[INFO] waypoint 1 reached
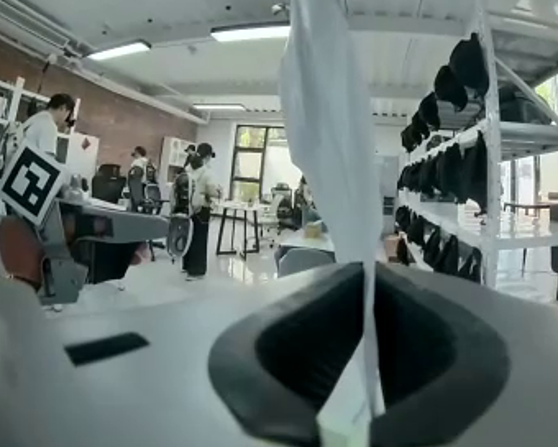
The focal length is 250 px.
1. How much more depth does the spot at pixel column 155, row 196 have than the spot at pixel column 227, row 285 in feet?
2.3 ft
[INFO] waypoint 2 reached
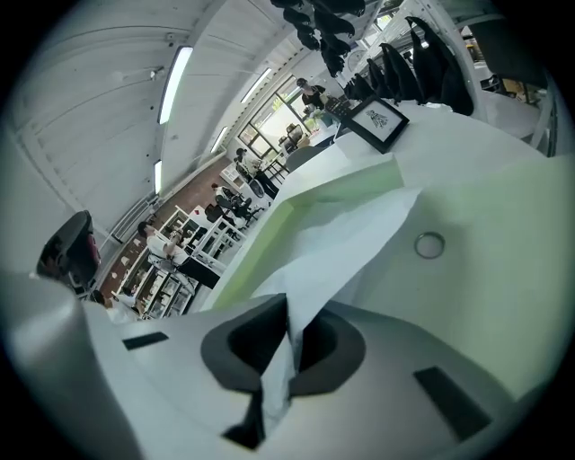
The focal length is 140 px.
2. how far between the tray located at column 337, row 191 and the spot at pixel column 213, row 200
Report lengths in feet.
17.0 ft
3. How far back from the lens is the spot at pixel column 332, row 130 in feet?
4.0 ft
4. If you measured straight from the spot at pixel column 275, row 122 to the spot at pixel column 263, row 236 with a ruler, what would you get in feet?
18.6 ft
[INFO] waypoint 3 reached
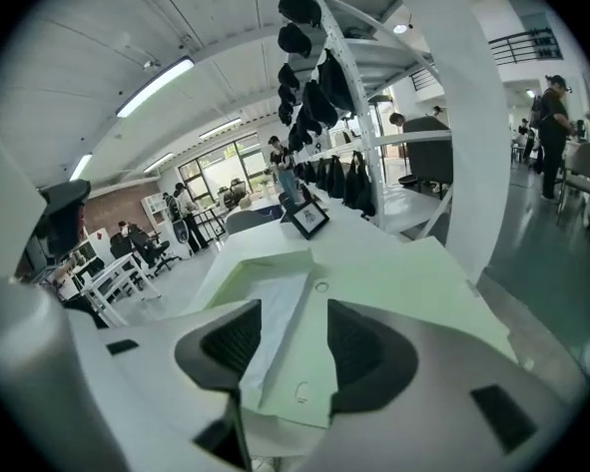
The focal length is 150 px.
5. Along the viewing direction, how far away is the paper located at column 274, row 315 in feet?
0.9 ft
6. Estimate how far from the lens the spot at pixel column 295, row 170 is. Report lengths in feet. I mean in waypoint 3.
6.8 ft
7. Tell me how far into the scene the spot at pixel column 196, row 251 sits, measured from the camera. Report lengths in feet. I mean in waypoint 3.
9.6 ft
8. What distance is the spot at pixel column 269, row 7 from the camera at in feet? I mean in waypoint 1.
6.2 ft
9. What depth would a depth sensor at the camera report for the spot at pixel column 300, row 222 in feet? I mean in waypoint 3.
1.7 ft
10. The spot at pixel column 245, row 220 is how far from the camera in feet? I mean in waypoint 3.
4.1 ft
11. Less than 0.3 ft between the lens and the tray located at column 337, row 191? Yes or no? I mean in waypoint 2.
No
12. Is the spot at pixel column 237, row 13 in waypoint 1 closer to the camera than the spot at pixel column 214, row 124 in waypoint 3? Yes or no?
Yes
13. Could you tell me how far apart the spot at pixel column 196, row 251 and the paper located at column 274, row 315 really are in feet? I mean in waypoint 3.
11.1 ft
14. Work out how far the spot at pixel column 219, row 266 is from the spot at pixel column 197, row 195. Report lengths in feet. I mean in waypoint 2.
11.2 ft
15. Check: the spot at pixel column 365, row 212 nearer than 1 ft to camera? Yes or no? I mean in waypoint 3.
No
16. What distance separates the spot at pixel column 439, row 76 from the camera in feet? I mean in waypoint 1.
2.7 ft
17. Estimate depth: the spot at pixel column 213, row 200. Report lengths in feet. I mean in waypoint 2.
14.8 ft
